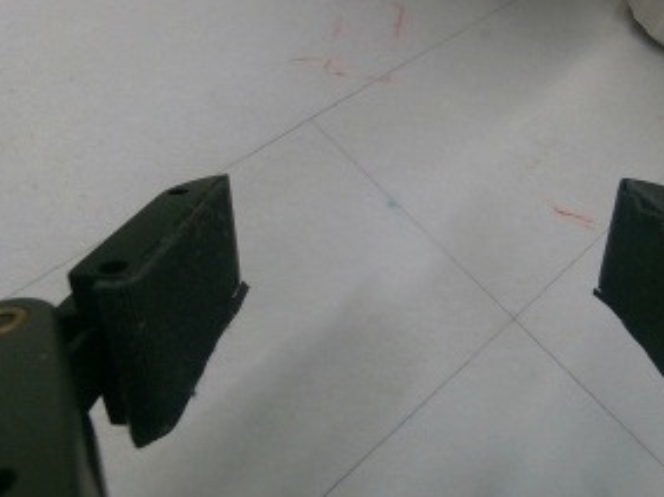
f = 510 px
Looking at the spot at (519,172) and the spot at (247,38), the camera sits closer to the spot at (519,172).
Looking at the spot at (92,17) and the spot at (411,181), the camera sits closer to the spot at (411,181).
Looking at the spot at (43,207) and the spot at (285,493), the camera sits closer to the spot at (285,493).
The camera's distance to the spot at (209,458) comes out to 4.9 inches.
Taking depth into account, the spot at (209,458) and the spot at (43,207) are 3.5 inches apart.
